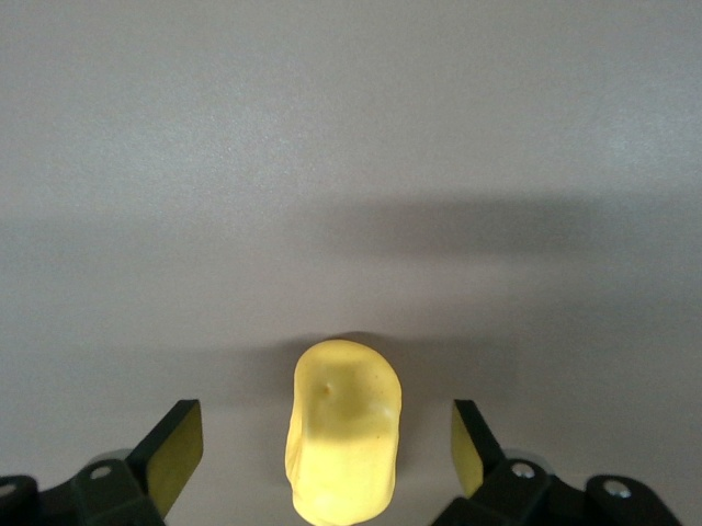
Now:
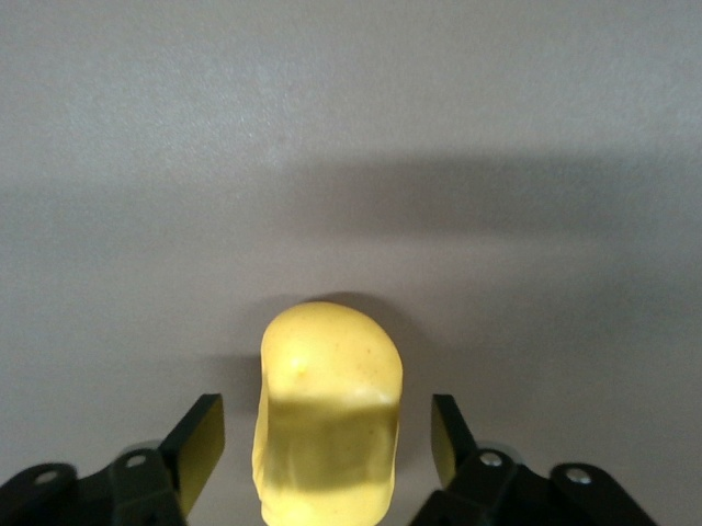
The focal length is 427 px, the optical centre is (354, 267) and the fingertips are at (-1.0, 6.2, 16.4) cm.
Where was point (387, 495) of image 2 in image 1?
[390, 489]
